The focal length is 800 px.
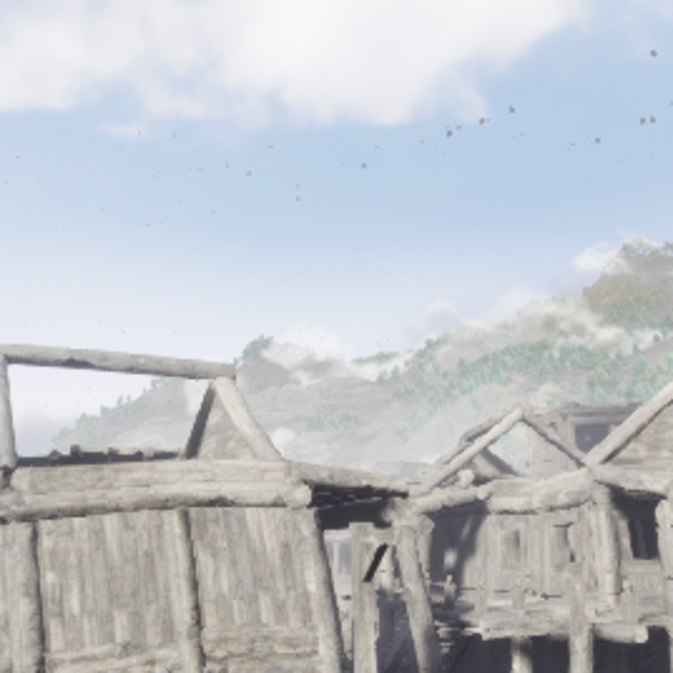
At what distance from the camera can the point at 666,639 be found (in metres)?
16.5

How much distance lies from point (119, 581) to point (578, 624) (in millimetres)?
8011

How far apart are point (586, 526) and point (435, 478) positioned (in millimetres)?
9322

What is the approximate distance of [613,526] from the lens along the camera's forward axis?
1677cm

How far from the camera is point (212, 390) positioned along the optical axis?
19.3 m

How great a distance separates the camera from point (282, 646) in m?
13.4

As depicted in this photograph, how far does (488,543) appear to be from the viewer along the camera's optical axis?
21049mm

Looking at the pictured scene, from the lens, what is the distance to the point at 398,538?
11.0 m

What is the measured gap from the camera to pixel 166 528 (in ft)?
43.7

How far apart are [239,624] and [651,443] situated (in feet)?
35.5

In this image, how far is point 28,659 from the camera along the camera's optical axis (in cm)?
1179

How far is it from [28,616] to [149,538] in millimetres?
2164

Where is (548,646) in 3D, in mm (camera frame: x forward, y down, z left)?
(17914, 7517, -5113)

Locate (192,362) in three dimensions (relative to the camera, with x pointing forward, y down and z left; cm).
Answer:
(1899, 83, 325)

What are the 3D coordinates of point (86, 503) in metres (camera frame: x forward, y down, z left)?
(12.93, 2.81, 3.96)

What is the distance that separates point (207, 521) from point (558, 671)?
9.54 meters

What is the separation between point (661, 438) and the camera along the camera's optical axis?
61.0ft
